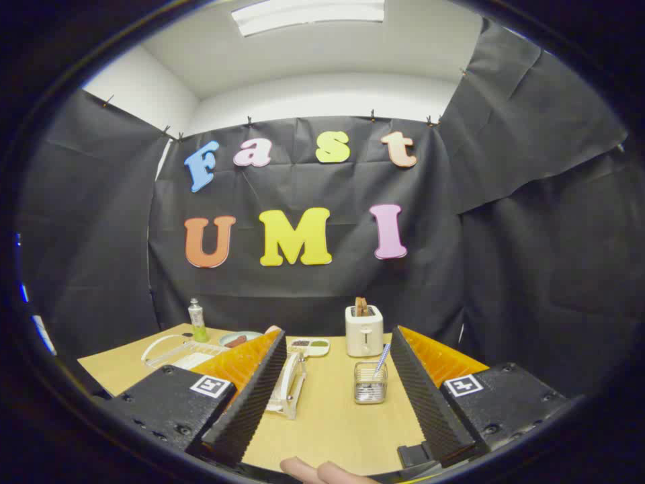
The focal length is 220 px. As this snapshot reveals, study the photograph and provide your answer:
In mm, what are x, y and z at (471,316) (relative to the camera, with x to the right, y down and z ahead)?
(747, 431, 843)

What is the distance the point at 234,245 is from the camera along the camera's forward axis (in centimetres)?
107.2

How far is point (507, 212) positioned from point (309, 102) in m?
1.454

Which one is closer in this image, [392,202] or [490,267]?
[490,267]

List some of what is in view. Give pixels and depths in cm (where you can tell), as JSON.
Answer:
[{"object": "clear dish rack", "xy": [294, 390]}, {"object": "spoon", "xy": [381, 358]}, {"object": "wooden table", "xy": [334, 423]}, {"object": "flat white tray", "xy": [173, 351], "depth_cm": 47.5}, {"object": "cream toaster", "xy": [364, 331], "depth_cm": 63.4}, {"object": "small clear basket", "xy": [369, 391]}]

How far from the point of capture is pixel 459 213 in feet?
3.293

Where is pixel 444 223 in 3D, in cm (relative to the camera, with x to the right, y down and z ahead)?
(64.5, -11.8, 102.0)

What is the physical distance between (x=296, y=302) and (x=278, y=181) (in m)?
0.720

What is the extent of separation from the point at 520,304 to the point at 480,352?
1.275ft

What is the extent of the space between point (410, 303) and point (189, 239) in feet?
4.152

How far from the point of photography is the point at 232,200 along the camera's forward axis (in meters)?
1.106

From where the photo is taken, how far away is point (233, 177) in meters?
1.126

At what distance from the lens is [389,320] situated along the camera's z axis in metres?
0.989

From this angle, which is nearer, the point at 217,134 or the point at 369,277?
the point at 369,277

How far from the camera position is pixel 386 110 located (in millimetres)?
1191

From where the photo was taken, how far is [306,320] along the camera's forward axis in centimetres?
99.1

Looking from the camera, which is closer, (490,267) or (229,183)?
(490,267)

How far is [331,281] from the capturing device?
102.4 centimetres
